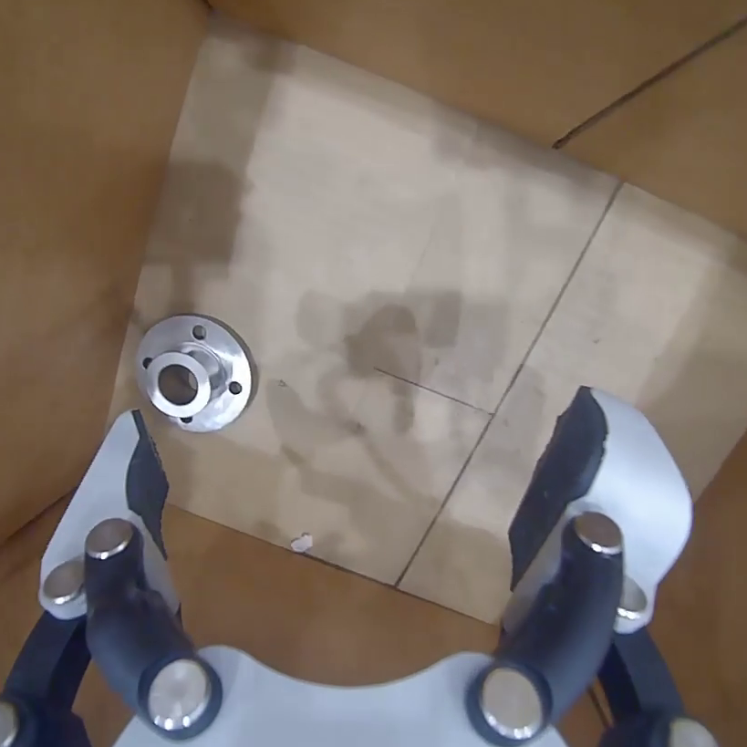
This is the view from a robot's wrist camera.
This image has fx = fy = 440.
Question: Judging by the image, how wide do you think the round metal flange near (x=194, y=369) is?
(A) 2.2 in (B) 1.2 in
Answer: A

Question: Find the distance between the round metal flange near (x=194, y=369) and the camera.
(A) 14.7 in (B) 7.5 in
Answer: B

